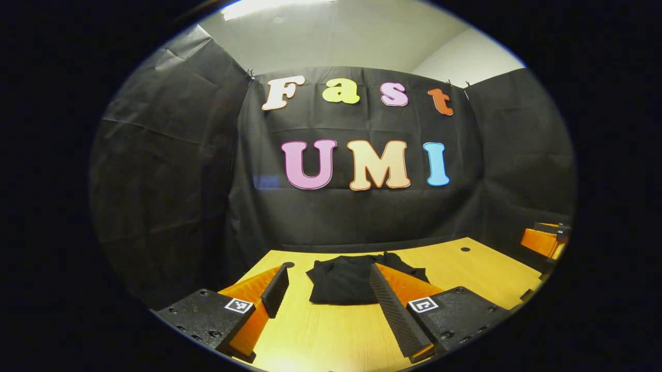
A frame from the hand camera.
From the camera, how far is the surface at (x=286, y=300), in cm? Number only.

34.9

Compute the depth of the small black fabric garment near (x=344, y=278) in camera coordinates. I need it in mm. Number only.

454

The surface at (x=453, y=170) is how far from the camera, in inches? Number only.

29.8

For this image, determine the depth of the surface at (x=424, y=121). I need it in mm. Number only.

792

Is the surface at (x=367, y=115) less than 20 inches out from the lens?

No

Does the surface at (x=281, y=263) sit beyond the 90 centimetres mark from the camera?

No

